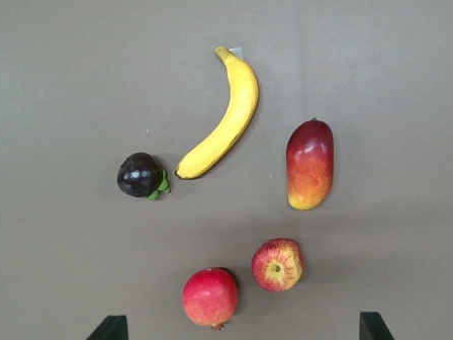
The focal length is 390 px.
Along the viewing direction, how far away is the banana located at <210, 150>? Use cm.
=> 53.4
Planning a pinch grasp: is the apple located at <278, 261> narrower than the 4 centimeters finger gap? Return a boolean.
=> false
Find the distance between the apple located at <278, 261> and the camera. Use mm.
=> 516
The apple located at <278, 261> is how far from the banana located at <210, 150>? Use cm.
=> 17.4
